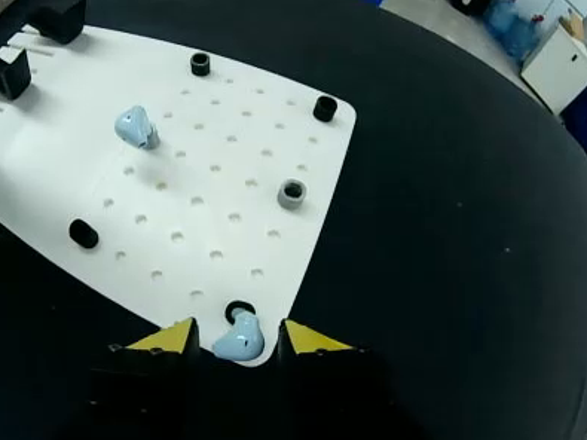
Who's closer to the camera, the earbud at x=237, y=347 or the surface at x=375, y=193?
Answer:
the earbud at x=237, y=347
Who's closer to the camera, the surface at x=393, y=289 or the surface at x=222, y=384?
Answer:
the surface at x=222, y=384
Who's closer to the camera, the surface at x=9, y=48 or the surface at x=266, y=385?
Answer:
the surface at x=266, y=385
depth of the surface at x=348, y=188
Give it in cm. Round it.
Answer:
around 17 cm
